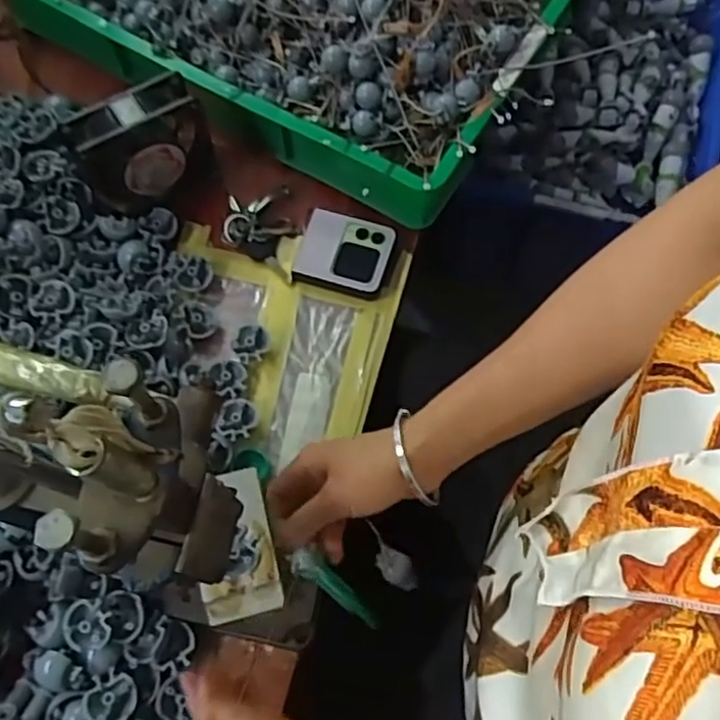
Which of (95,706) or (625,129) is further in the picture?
(625,129)

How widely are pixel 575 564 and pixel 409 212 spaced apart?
46.6cm

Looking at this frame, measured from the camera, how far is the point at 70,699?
519 mm

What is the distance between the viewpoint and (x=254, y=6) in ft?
2.370

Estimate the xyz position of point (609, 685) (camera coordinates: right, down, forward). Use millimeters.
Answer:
(75, 97, 200)

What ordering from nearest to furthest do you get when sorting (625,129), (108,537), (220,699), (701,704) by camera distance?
(701,704), (108,537), (220,699), (625,129)

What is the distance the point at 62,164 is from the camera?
693 mm

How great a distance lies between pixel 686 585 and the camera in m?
0.188

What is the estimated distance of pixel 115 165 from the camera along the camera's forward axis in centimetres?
64.9

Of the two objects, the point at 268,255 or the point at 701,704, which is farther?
the point at 268,255

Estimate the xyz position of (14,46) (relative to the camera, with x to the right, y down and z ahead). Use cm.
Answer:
(-42.2, -38.3, 82.8)

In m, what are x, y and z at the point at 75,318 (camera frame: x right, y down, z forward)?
(-0.254, -0.037, 0.604)

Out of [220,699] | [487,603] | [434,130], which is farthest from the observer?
[434,130]

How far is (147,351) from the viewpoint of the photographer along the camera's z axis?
2.011ft

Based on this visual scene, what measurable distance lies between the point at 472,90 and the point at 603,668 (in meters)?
0.592

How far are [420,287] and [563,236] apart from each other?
248 millimetres

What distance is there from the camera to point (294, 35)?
71.0 cm

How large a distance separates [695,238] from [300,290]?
40.1 cm

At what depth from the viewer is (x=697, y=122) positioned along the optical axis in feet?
3.662

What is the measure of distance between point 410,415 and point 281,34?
48.2cm

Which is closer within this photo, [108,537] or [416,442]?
[108,537]

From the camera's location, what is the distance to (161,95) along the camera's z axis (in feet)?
2.124

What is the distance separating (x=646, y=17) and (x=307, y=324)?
3.113 ft
